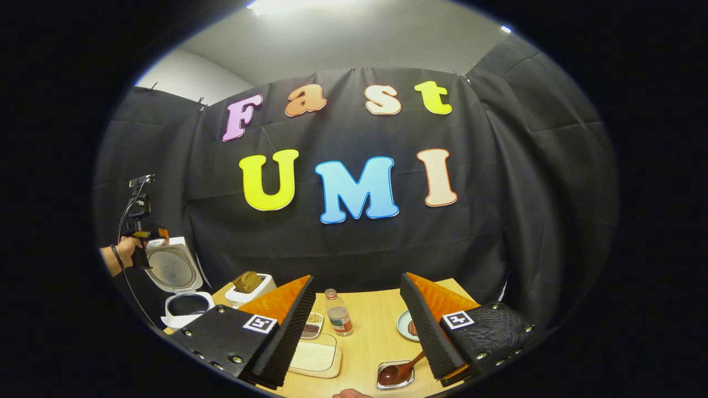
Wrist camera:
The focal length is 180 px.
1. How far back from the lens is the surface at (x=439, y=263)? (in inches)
29 inches or so.
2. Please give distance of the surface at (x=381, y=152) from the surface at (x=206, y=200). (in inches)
Roughly 39 inches in a straight line.
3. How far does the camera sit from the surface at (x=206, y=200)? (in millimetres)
724 millimetres from the camera.
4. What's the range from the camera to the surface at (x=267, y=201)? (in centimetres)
76 centimetres, roughly.
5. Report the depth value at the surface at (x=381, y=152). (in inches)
Roughly 31 inches from the viewpoint.
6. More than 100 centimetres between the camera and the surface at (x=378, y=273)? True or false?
False.
